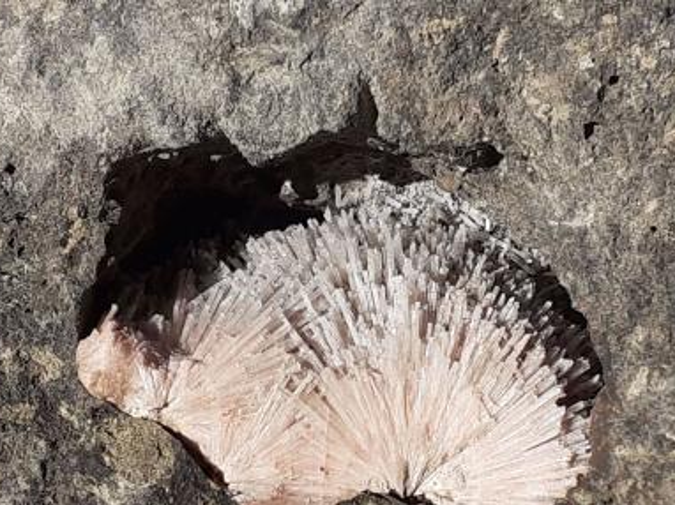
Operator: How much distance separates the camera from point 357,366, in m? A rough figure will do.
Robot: around 0.20 metres
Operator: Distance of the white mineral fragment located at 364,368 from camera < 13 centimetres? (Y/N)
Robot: N
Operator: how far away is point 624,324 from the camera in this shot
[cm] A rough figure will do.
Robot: around 19 centimetres
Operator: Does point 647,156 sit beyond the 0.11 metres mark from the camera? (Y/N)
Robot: Y
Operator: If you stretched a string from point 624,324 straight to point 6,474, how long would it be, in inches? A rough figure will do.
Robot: around 3 inches
